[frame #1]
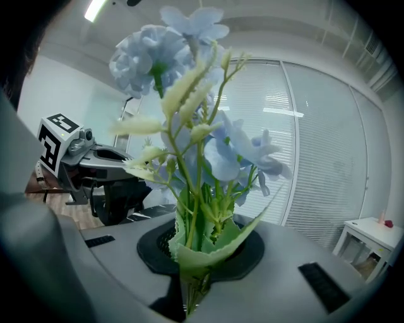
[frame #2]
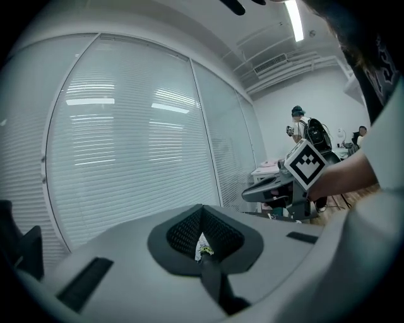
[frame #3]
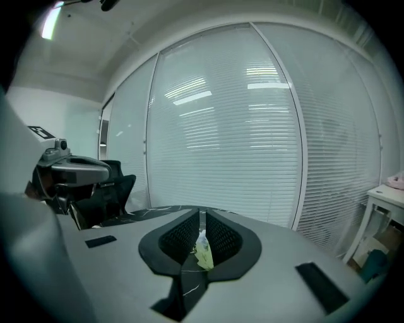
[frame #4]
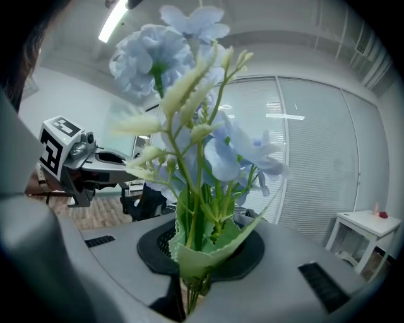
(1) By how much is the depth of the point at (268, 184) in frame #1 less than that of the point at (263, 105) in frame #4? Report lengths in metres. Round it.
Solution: 0.29 meters
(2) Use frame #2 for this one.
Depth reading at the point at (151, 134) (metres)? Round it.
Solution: Approximately 0.51 meters
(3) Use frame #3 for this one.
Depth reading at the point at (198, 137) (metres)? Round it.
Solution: Approximately 0.57 meters
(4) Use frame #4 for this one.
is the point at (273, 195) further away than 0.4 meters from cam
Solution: Yes
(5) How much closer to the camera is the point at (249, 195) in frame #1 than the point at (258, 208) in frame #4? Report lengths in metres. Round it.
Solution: 0.16 meters
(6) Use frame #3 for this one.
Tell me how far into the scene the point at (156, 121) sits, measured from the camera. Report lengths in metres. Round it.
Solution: Approximately 0.69 meters
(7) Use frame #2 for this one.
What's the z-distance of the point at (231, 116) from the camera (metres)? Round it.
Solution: Approximately 1.21 meters
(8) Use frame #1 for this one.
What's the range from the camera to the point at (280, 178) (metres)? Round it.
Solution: Approximately 0.58 meters
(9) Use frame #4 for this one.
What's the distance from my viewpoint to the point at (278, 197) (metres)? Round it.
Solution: Approximately 0.74 meters
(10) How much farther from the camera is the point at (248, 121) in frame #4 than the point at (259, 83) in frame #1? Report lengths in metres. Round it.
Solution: 0.28 meters
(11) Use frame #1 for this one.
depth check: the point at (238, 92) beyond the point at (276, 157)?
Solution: Yes
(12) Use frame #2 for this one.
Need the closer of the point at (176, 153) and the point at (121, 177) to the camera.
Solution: The point at (121, 177)
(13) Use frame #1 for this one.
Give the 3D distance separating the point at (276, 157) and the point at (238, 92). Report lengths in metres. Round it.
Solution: Approximately 0.67 meters
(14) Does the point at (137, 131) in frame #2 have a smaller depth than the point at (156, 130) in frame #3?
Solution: Yes
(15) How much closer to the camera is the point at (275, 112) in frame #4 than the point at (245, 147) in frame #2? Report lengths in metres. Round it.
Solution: 0.50 meters
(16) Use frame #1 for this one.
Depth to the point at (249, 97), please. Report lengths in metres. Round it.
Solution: Approximately 0.72 meters
